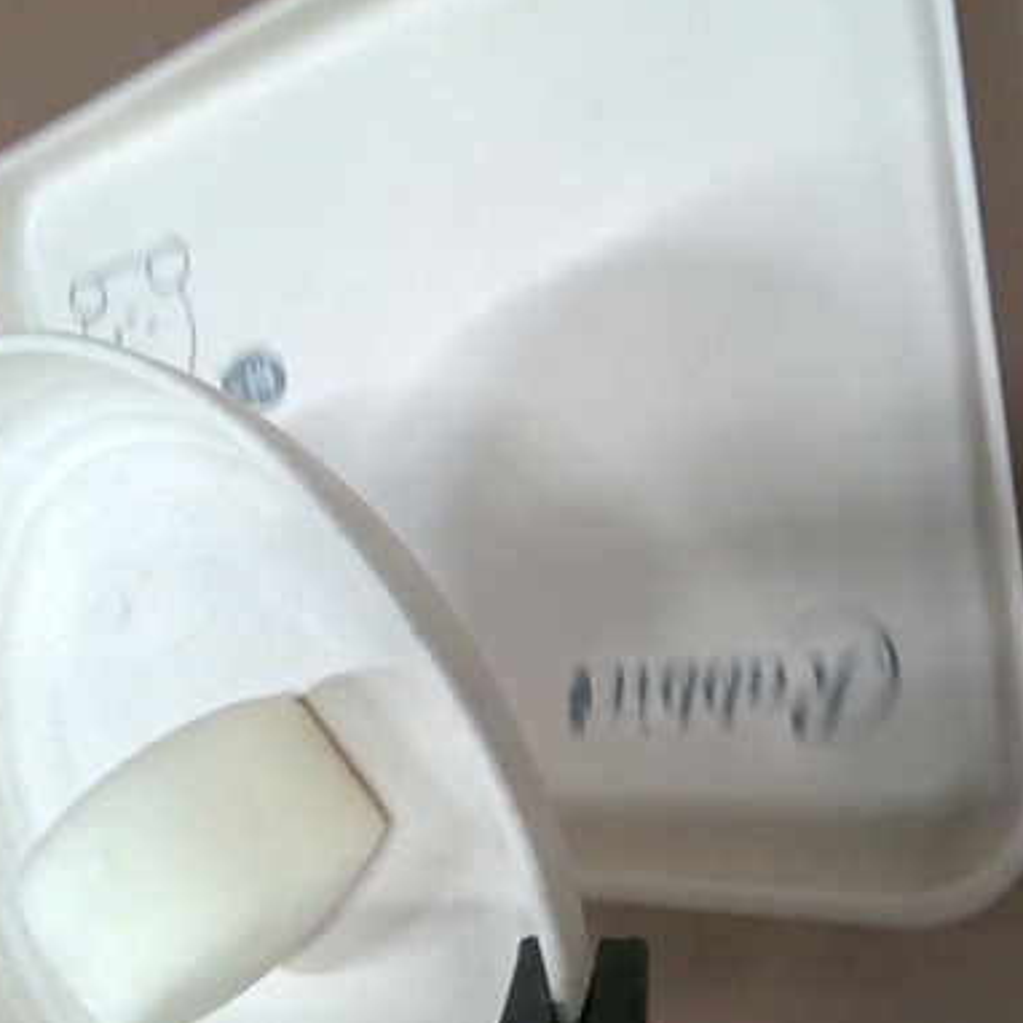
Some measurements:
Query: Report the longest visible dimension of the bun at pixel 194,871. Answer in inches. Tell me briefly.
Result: 2.5 in end to end.
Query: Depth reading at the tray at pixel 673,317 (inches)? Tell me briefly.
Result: Maybe 8.7 in.
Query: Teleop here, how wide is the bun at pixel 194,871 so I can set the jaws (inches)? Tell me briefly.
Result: About 1.8 in.
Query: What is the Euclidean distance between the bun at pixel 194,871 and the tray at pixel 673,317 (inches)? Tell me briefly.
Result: Close to 5.7 in.
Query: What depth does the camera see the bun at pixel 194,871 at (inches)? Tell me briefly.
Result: Around 7.2 in.
